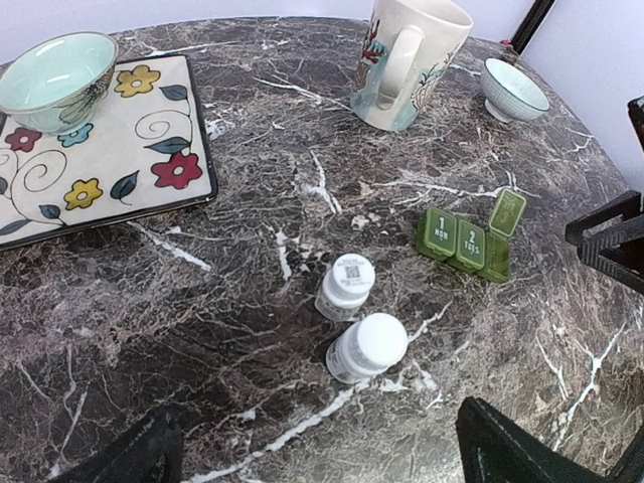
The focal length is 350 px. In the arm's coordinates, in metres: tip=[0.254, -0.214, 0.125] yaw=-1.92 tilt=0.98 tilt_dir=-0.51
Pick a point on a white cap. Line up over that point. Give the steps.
White cap: pixel (352, 276)
Where the gripper would land: (277, 428)
Offset right in the image: about 0.035 m
Offset up in the image: about 0.083 m
Image right, in the arm's axes = (cos(yaw), sin(yaw)) = (cos(-1.92), sin(-1.92)) = (-0.342, -0.940)
Image up, in the arm's axes = (-sin(yaw), cos(yaw)) = (0.940, -0.342)
Move = offset right * image right + offset up * image up = 0.035 * (-0.342, -0.940) + 0.083 * (0.940, -0.342) = (0.066, -0.061) m
Target = tip + move = (0.254, -0.214) + (0.066, -0.061) = (0.320, -0.275) m
Distance to move = sqrt(0.066^2 + (-0.061)^2) = 0.090 m
Already lined up (within 0.02 m)? 0.090 >= 0.02, so no
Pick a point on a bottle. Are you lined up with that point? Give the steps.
Bottle: pixel (372, 346)
Where the gripper would land: (277, 428)
Offset right in the image: about 0.041 m
Offset up in the image: about 0.040 m
Image right, in the arm's axes = (cos(yaw), sin(yaw)) = (cos(-1.92), sin(-1.92)) = (-0.342, -0.940)
Image up, in the arm's axes = (-sin(yaw), cos(yaw)) = (0.940, -0.342)
Move = offset right * image right + offset up * image up = 0.041 * (-0.342, -0.940) + 0.040 * (0.940, -0.342) = (0.024, -0.052) m
Target = tip + move = (0.254, -0.214) + (0.024, -0.052) = (0.278, -0.266) m
Distance to move = sqrt(0.024^2 + (-0.052)^2) = 0.057 m
Lined up (within 0.02 m)? 0.057 >= 0.02, so no
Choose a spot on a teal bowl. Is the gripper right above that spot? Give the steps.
Teal bowl: pixel (52, 86)
Where the gripper would land: (277, 428)
Offset right in the image: about -0.235 m
Offset up in the image: about 0.249 m
Image right, in the arm's axes = (cos(yaw), sin(yaw)) = (cos(-1.92), sin(-1.92)) = (-0.342, -0.940)
Image up, in the arm's axes = (-sin(yaw), cos(yaw)) = (0.940, -0.342)
Move = offset right * image right + offset up * image up = -0.235 * (-0.342, -0.940) + 0.249 * (0.940, -0.342) = (0.314, 0.136) m
Target = tip + move = (0.254, -0.214) + (0.314, 0.136) = (0.568, -0.078) m
Distance to move = sqrt(0.314^2 + 0.136^2) = 0.342 m
Lined up (within 0.02 m)? 0.342 >= 0.02, so no
